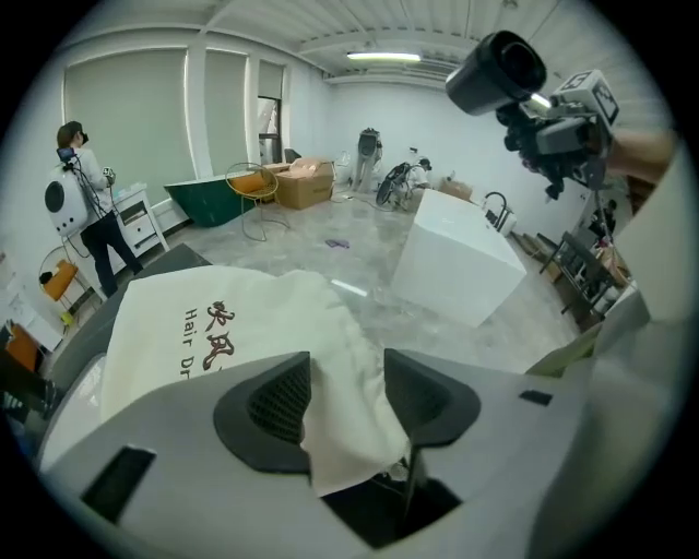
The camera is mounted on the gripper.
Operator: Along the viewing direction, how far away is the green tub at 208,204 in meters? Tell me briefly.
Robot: 1.52 m or so.
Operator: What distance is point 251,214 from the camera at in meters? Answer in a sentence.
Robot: Point 251,214 sits about 2.07 m away.
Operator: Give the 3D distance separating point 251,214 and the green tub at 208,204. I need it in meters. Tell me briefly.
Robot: Roughly 0.62 m.
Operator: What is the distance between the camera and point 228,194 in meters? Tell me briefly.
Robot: Roughly 1.67 m from the viewpoint.
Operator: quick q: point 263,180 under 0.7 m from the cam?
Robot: No
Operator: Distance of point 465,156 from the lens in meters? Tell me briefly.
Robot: Estimated at 2.65 m.
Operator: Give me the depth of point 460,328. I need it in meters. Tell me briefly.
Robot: Maybe 1.03 m.
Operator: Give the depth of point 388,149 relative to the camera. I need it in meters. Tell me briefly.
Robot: Around 3.27 m.
